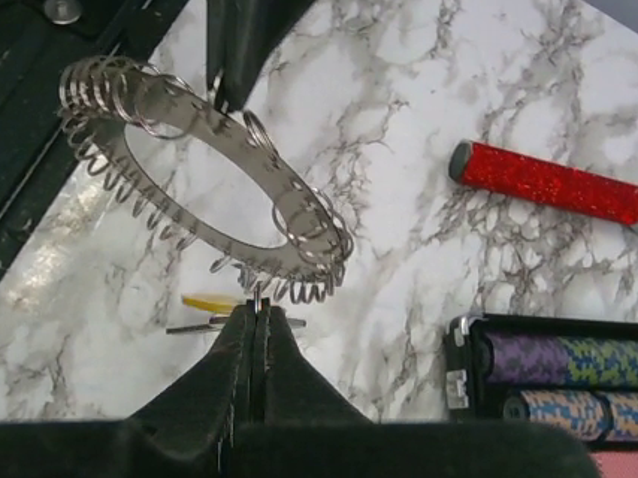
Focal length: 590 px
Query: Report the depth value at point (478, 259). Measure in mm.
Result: Point (478, 259) sits 532 millimeters from the camera.
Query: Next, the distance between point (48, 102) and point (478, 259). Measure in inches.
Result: From point (48, 102) to point (478, 259) it is 15.2 inches.
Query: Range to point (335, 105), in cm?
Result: The z-distance from the camera to point (335, 105) is 53.3 centimeters.
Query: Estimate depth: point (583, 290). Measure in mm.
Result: Point (583, 290) has a depth from the camera of 557 millimeters.
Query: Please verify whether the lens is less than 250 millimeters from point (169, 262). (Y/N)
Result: N
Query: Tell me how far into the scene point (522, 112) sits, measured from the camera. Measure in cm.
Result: The depth of point (522, 112) is 59.8 centimeters.
